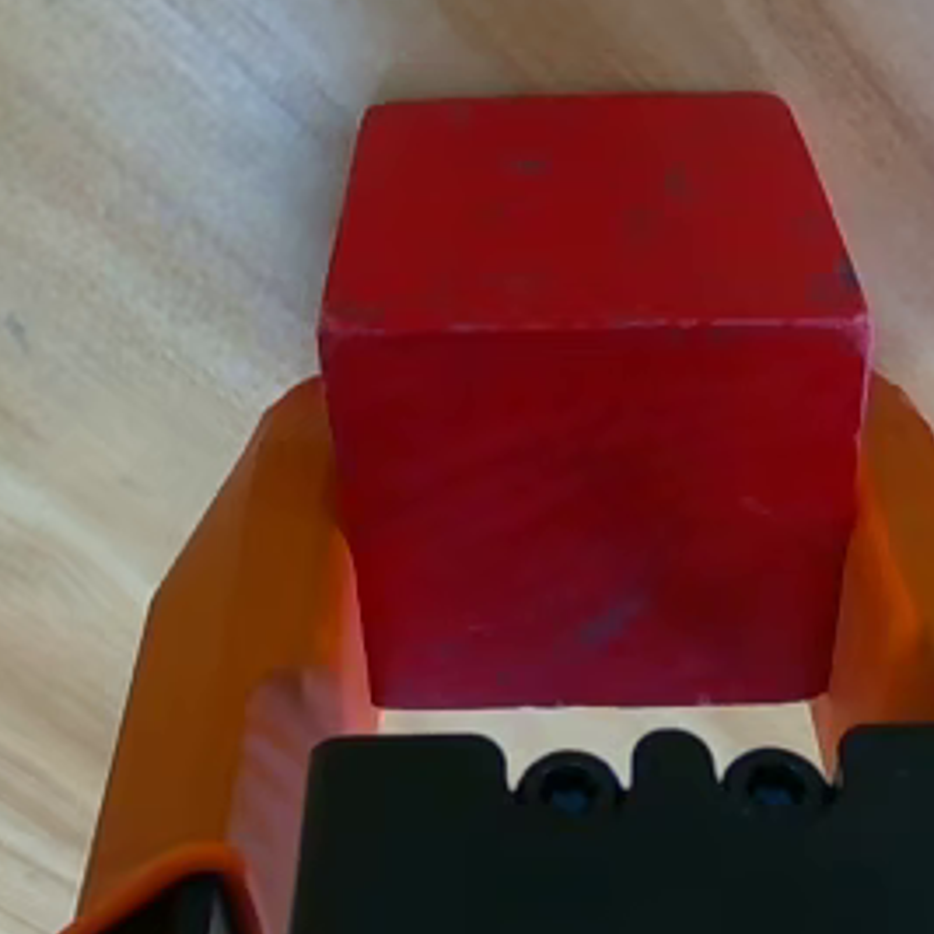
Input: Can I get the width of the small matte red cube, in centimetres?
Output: 3.9cm
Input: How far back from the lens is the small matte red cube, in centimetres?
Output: 9.8cm
